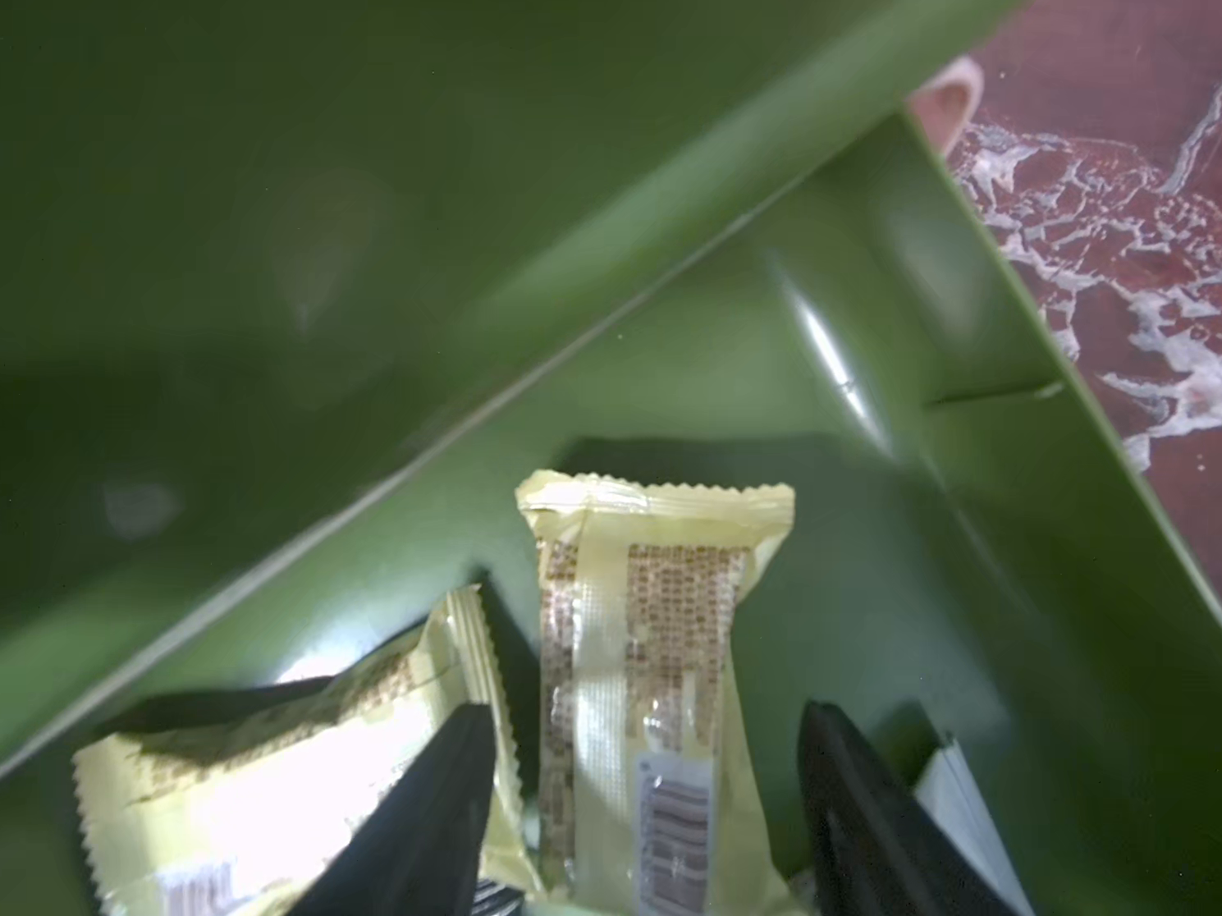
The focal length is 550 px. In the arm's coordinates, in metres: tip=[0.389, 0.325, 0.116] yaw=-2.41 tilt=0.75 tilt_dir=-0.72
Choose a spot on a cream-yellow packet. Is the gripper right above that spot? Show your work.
Cream-yellow packet: at (221, 811)
Spot straight below the gripper: (647, 730)
Offset right in the picture ≈ -0.078 m
Offset up in the picture ≈ -0.016 m
Picture right, in the arm's axes = (cos(yaw), sin(yaw)) = (cos(-2.41), sin(-2.41)) = (-0.744, -0.668)
Picture up, in the arm's axes = (-sin(yaw), cos(yaw)) = (0.668, -0.744)
Move = offset right * picture right + offset up * picture up = -0.078 * (-0.744, -0.668) + (-0.016) * (0.668, -0.744) = (0.047, 0.064) m
New position = tip + move = (0.389, 0.325) + (0.047, 0.064) = (0.436, 0.389) m
Distance to move = sqrt(0.047^2 + 0.064^2) = 0.079 m
Lined up (within 0.02 m)? 0.079 >= 0.02, so no
